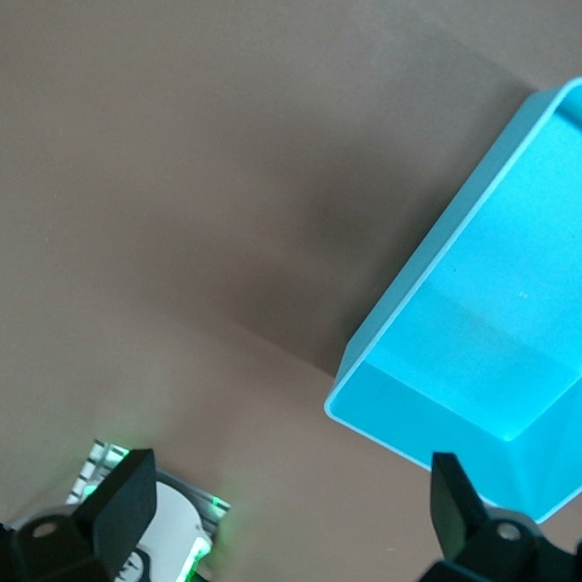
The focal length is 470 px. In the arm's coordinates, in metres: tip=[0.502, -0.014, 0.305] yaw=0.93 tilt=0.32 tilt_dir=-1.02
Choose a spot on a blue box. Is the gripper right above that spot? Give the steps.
Blue box: pixel (537, 340)
Spot straight below the gripper: (353, 224)
Gap right in the image ≈ 0.188 m
Gap up in the image ≈ -0.115 m
Image right, in the arm's axes = (cos(yaw), sin(yaw)) = (cos(0.93), sin(0.93)) = (0.598, 0.802)
Image up, in the arm's axes = (-sin(yaw), cos(yaw)) = (-0.802, 0.598)
Move = gap right × image right + gap up × image up = 0.188 × (0.598, 0.802) + (-0.115) × (-0.802, 0.598) = (0.205, 0.082) m
New position = tip + move = (0.502, -0.014) + (0.205, 0.082) = (0.707, 0.068) m
Length of the move = √(0.205² + 0.082²) = 0.221 m
Lined up (within 0.02 m)? 0.221 ≥ 0.02, so no
